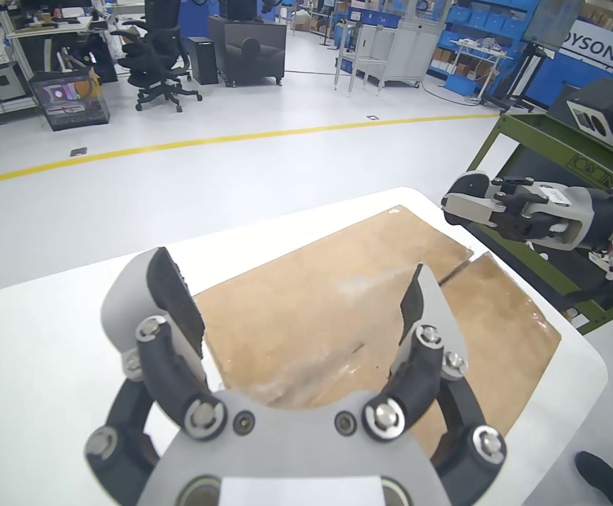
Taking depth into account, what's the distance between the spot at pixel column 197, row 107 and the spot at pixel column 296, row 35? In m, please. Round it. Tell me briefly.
Roughly 5.8m in a straight line.
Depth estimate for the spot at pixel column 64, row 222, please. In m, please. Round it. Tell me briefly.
It's roughly 1.2m from the lens.
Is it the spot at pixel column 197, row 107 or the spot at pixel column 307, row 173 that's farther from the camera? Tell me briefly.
Farther: the spot at pixel column 197, row 107
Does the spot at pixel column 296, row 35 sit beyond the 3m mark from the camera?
yes
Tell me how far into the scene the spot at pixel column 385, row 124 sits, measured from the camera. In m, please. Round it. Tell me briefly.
Around 2.7m.
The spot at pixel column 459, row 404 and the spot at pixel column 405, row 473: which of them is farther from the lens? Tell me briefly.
The spot at pixel column 459, row 404, it's more distant.
